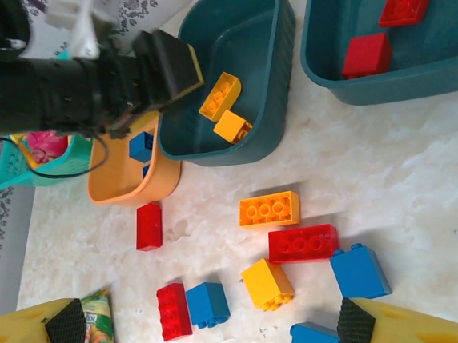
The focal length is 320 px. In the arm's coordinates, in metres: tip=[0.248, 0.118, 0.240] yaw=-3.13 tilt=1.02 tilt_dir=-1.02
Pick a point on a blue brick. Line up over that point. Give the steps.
Blue brick: at (357, 269)
Spot straight below the gripper: (389, 313)
Error right in the image ≈ -0.011 m
Error up in the image ≈ 0.034 m
Image right, in the arm's axes = (cos(yaw), sin(yaw)) = (cos(-3.13), sin(-3.13)) = (-1.000, -0.012)
Image up, in the arm's axes = (-sin(yaw), cos(yaw)) = (0.012, -1.000)
Move = error right · image right + error up · image up = -0.011 · (-1.000, -0.012) + 0.034 · (0.012, -1.000) = (0.011, -0.034) m
New position = tip + move = (0.248, 0.118) + (0.011, -0.034) = (0.259, 0.084) m
Length of the move = √(0.011² + (-0.034)²) = 0.036 m
Already lined up (within 0.02 m)? 0.036 ≥ 0.02, so no
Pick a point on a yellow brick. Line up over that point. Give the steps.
Yellow brick: at (270, 288)
Spot straight below the gripper: (389, 313)
Error right in the image ≈ -0.092 m
Error up in the image ≈ 0.024 m
Image right, in the arm's axes = (cos(yaw), sin(yaw)) = (cos(-3.13), sin(-3.13)) = (-1.000, -0.012)
Image up, in the arm's axes = (-sin(yaw), cos(yaw)) = (0.012, -1.000)
Move = error right · image right + error up · image up = -0.092 · (-1.000, -0.012) + 0.024 · (0.012, -1.000) = (0.092, -0.023) m
New position = tip + move = (0.248, 0.118) + (0.092, -0.023) = (0.340, 0.095) m
Length of the move = √(0.092² + (-0.023)²) = 0.095 m
Already lined up (within 0.02 m)? 0.095 ≥ 0.02, so no
